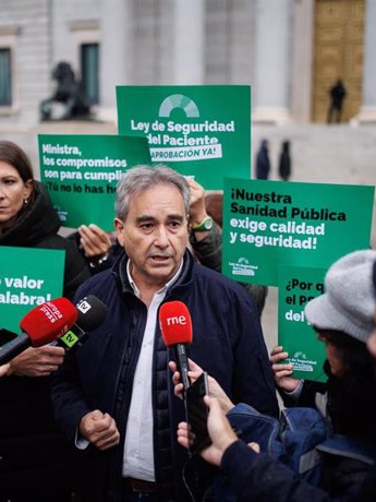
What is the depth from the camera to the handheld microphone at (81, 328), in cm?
219.1
